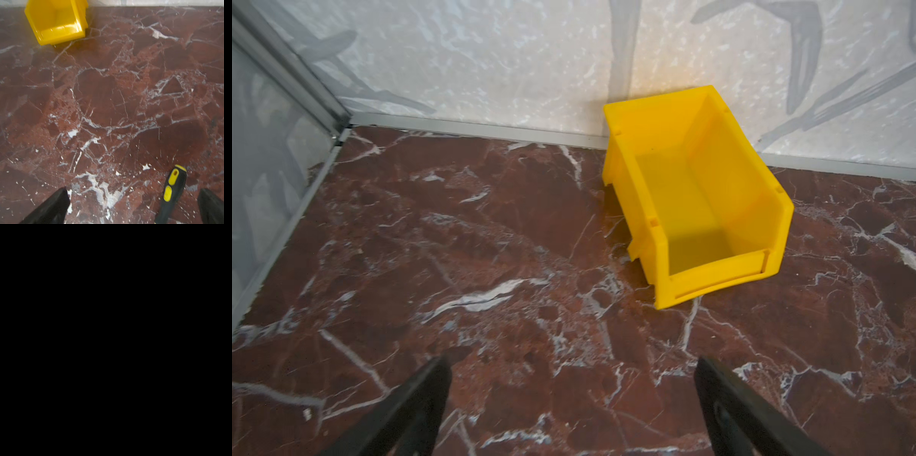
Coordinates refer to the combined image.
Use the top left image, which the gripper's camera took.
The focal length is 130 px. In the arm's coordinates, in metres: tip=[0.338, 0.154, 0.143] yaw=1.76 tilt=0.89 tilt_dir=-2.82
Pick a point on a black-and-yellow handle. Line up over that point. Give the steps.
Black-and-yellow handle: at (172, 189)
Going straight down, the gripper lands at: (143, 186)
Error right in the image ≈ 0.043 m
Error up in the image ≈ -0.002 m
Image right, in the arm's axes = (cos(yaw), sin(yaw)) = (cos(1.76), sin(1.76)) = (-0.188, 0.982)
Image up, in the arm's axes = (-sin(yaw), cos(yaw)) = (-0.982, -0.188)
Move = error right · image right + error up · image up = 0.043 · (-0.188, 0.982) + (-0.002) · (-0.982, -0.188) = (-0.006, 0.043) m
Goal = tip + move = (0.338, 0.154) + (-0.006, 0.043) = (0.332, 0.197) m
Distance to move = √((-0.006)² + 0.043²) = 0.043 m
Lined up already (within 0.02 m)? 0.043 ≥ 0.02, so no
